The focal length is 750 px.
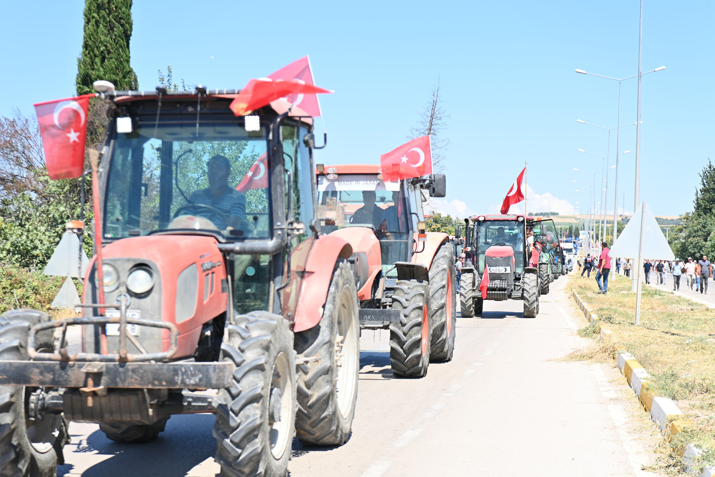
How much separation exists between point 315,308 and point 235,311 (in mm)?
685

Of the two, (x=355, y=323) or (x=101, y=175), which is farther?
(x=355, y=323)

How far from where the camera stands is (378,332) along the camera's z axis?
16.5m

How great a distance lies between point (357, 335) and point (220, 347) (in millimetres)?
2294

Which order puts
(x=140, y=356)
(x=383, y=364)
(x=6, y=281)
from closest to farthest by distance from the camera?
(x=140, y=356) → (x=383, y=364) → (x=6, y=281)

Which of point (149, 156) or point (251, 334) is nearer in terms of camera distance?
point (251, 334)

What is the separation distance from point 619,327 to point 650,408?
310 inches

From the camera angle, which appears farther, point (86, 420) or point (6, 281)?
point (6, 281)

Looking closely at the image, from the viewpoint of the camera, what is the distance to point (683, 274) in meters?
54.8

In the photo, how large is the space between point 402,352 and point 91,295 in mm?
5426

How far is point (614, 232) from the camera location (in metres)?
24.1

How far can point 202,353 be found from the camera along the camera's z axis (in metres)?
5.15

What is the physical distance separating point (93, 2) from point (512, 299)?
15.6m

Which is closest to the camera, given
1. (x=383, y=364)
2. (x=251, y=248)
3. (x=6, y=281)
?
(x=251, y=248)

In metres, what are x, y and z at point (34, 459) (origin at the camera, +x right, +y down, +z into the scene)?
(-2.02, 1.39, 4.73)

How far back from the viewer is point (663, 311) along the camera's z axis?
20141mm

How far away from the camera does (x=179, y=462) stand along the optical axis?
590cm

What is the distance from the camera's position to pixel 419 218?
1146 cm

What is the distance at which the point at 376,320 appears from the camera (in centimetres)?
902

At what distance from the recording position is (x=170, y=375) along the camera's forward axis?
4.33 m

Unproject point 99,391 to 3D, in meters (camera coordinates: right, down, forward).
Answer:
(-1.50, 0.89, 4.39)

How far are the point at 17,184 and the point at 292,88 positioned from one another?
19592 mm

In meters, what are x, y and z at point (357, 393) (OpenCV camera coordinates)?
(0.01, 1.77, 8.62)
